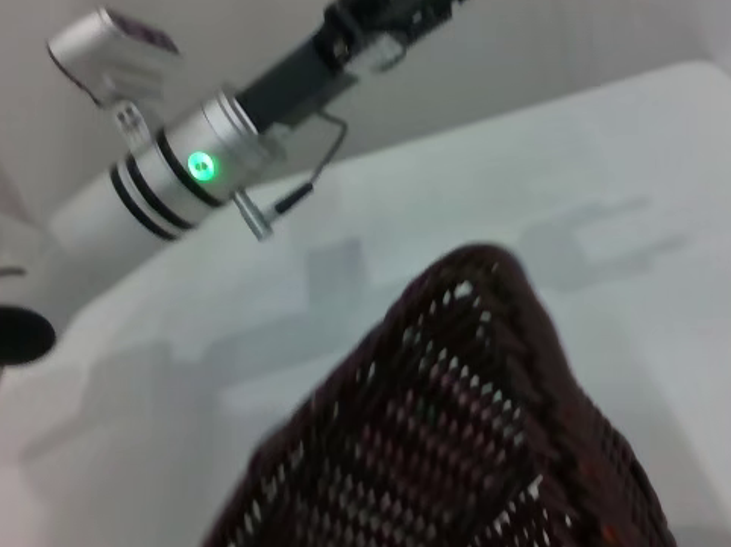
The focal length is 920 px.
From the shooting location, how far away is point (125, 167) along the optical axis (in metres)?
0.61

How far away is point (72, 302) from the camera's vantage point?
62.7 cm

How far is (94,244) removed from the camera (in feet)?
2.03

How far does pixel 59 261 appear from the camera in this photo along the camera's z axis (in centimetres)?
61.7

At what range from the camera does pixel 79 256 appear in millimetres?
620

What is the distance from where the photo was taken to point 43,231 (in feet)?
2.04
